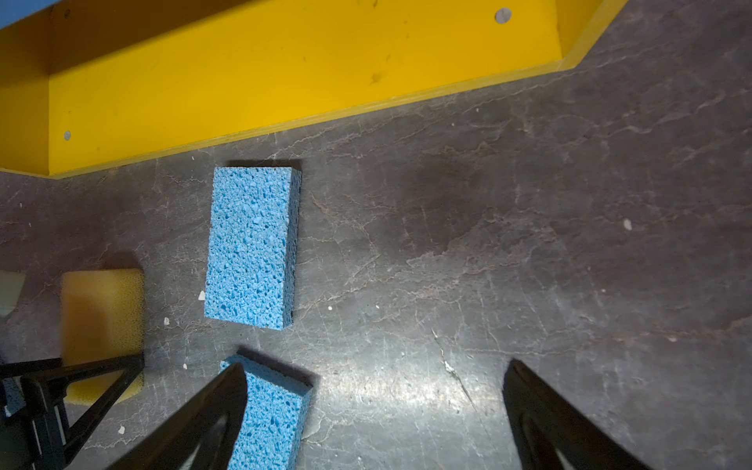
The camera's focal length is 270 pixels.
(1) Reading the image from its left edge, does the yellow sponge near (103, 296) come later than the blue sponge near (257, 194)? Return JSON.
Solution: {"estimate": "no"}
(2) If the image were flipped only top to bottom, which side of the yellow sponge near (103, 296) would the blue sponge near (257, 194) be on, left or right? Return JSON.
Solution: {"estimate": "right"}
